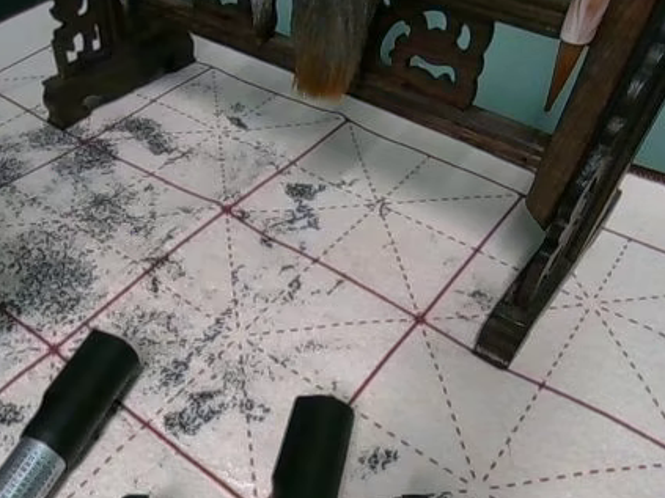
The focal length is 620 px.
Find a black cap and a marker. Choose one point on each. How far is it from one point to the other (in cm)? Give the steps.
Black cap: at (318, 432), depth ≈ 18.7 cm
Marker: at (58, 435), depth ≈ 19.2 cm
Gap in the image plane ≈ 8.0 cm
Depth gap = 19.2 - 18.7 = 0.5 cm
Straight-line distance = sqrt(gap in the image plane^2 + depth gap^2) = sqrt(8.0^2 + 0.5^2) = 8.0 cm
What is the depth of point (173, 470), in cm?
20.0
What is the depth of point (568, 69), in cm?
18.5
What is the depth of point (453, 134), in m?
0.231
